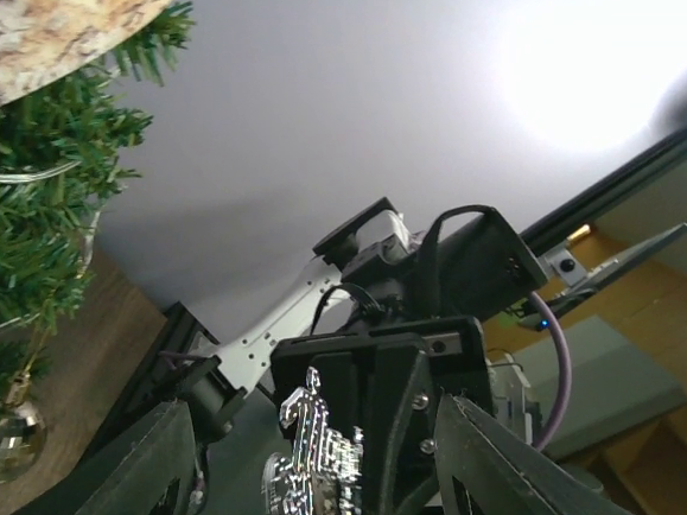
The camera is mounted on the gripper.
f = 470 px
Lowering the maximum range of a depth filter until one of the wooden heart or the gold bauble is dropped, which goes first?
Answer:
the gold bauble
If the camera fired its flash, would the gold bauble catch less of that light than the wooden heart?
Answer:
yes
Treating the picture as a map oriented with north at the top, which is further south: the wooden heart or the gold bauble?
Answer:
the gold bauble
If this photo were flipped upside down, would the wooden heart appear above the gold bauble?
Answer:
no
